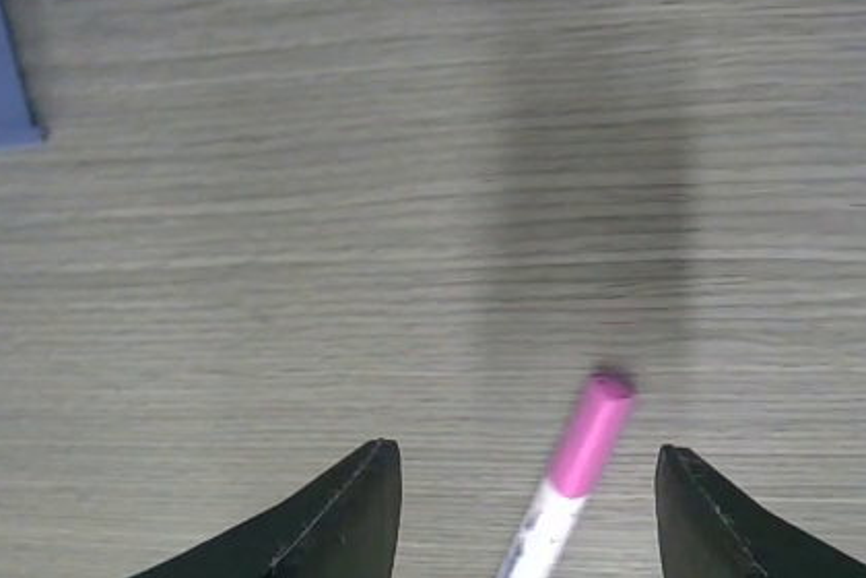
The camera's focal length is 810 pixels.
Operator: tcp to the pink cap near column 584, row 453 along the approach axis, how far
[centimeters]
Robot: About 3.2 cm.
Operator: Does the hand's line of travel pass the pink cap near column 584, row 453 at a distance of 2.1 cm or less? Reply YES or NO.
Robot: NO.
